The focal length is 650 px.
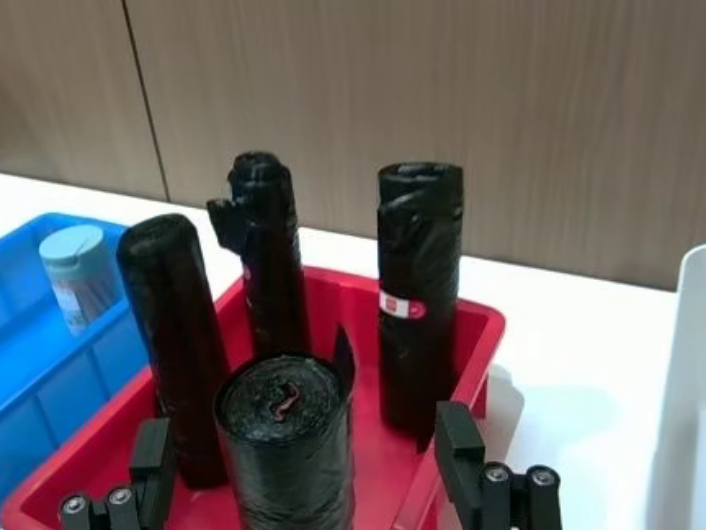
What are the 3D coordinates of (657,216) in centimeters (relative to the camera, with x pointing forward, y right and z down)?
(49.5, 22.4, -3.6)

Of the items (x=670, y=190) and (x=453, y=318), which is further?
(x=670, y=190)

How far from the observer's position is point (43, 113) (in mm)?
712

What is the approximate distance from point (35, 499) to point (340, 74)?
1.278ft

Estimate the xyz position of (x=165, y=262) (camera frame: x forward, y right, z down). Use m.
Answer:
(0.300, -0.089, -0.001)

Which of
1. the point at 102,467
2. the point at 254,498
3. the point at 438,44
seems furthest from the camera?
the point at 438,44

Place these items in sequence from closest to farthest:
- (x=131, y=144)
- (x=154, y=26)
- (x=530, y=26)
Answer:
1. (x=530, y=26)
2. (x=154, y=26)
3. (x=131, y=144)

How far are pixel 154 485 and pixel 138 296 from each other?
177 millimetres

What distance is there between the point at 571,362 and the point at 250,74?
14.08 inches

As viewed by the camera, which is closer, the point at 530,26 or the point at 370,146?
the point at 530,26

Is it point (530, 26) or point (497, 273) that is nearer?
point (530, 26)

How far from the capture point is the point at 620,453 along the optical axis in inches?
15.59

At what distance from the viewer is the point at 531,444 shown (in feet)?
1.326

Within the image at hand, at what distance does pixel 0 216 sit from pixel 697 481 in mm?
701

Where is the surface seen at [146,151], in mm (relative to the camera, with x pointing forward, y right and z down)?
(676, -224, -123)

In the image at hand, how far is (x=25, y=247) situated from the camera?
1.703 ft

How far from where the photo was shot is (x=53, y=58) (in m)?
0.660

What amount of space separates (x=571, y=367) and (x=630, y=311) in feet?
0.266

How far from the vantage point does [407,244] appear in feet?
1.123

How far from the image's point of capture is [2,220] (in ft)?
2.287

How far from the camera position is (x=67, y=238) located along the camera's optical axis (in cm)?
46.9

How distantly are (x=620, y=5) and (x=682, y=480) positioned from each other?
0.292m

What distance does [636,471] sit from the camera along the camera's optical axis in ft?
1.264
